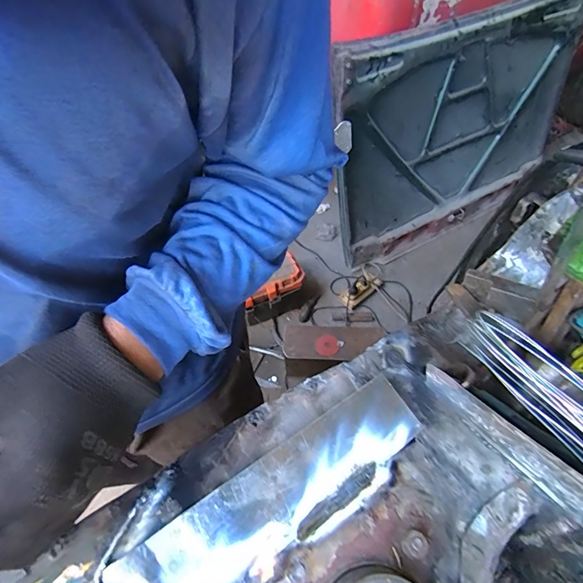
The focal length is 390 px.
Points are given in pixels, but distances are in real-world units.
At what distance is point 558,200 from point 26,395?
53.6 centimetres

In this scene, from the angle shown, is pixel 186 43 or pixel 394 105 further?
pixel 394 105

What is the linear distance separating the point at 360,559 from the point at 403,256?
1692mm

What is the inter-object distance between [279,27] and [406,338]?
28.5 cm

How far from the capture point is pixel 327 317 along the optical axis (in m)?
1.591

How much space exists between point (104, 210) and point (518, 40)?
1.762 metres

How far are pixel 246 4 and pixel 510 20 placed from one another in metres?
1.635

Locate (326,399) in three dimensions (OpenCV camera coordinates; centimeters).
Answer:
(2.9, 9.1, 32.6)

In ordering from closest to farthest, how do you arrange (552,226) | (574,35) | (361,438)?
(361,438) → (552,226) → (574,35)

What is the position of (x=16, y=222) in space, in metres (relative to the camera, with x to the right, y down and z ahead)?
(-0.137, -0.034, 0.193)

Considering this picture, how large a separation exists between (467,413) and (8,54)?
1.191ft

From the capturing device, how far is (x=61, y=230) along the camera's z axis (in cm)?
21.0

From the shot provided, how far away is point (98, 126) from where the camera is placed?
7.31 inches

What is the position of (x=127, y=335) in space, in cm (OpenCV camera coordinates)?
(-10.2, 2.7, 24.3)

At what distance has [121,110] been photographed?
0.619ft

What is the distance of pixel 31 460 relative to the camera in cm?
19.1

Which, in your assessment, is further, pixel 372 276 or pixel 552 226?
pixel 372 276

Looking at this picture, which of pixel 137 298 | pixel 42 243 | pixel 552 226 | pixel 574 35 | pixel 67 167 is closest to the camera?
pixel 67 167

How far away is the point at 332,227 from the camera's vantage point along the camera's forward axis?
1864mm

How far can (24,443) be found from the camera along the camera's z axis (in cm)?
19.4

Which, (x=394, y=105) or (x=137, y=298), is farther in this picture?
(x=394, y=105)

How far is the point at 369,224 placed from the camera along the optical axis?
1.699m

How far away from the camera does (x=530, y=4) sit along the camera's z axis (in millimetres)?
1380
